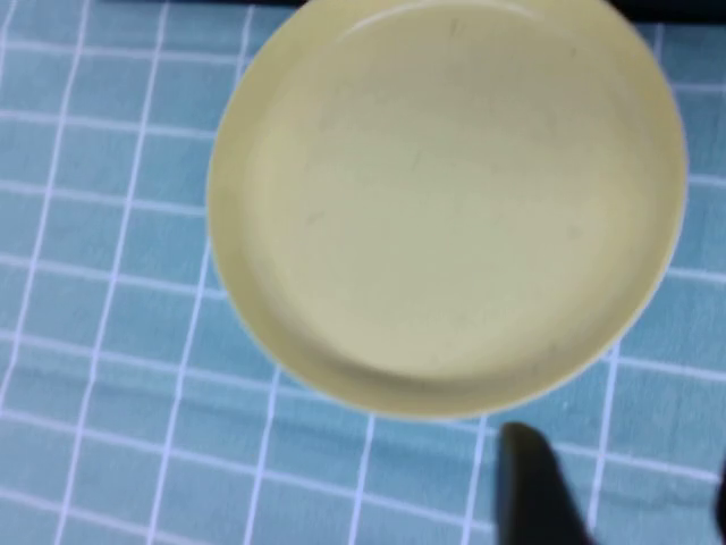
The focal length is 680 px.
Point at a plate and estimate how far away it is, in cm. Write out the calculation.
Position in the image: (448, 204)
Opposite edges: (209, 209), (684, 209)
Size in the image = 684 − 209 = 475 px
True size ≈ 21.5 cm
Distance = focal length × true size ÷ size in the image = 680 × 21.5 ÷ 475 = 30.8 cm
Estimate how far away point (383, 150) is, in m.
0.345
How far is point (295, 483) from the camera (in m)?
0.354
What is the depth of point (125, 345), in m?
0.386
